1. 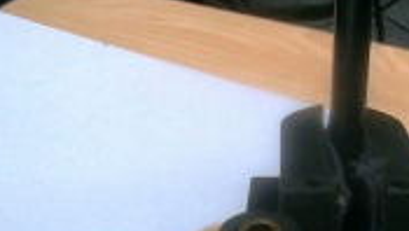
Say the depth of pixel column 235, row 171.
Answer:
26.2 cm
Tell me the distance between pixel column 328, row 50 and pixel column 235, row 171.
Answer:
14.3 cm
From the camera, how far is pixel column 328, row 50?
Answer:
35.8 cm
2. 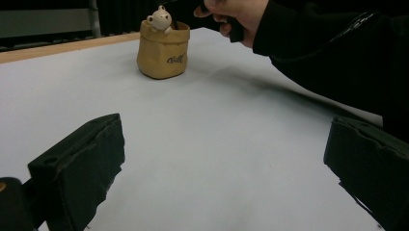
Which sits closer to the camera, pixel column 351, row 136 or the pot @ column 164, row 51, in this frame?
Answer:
pixel column 351, row 136
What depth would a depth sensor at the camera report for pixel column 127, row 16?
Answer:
230.5 cm
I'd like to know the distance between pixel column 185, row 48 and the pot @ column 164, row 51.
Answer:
4.2 cm
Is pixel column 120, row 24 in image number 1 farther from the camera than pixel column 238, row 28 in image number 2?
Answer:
yes
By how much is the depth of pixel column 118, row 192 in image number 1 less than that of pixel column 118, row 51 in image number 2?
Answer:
13.0 cm
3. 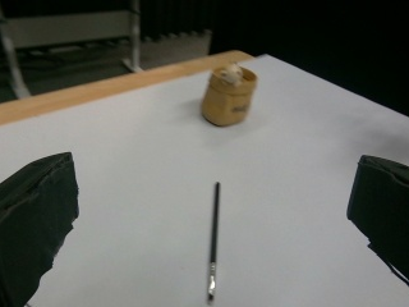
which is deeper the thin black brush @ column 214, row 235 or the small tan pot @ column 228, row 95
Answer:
the small tan pot
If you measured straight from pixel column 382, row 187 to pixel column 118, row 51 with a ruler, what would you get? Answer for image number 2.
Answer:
42.8 cm
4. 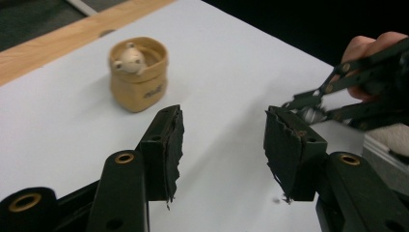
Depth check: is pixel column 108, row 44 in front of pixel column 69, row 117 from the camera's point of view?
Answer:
no
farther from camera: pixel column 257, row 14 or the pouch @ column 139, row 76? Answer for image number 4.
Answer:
pixel column 257, row 14
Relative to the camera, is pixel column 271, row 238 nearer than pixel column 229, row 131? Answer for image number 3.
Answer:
yes
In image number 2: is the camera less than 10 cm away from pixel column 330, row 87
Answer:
no
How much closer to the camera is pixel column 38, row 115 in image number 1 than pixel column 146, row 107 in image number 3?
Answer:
13.3 cm
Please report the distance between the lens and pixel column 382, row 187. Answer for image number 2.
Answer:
6.6 cm
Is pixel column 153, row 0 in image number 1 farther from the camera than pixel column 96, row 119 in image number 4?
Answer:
yes
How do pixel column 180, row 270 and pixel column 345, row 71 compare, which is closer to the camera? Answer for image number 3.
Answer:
pixel column 180, row 270
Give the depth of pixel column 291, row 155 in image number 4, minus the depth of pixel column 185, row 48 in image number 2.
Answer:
-26.3 cm
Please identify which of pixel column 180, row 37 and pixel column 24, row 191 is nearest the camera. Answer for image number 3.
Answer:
pixel column 24, row 191
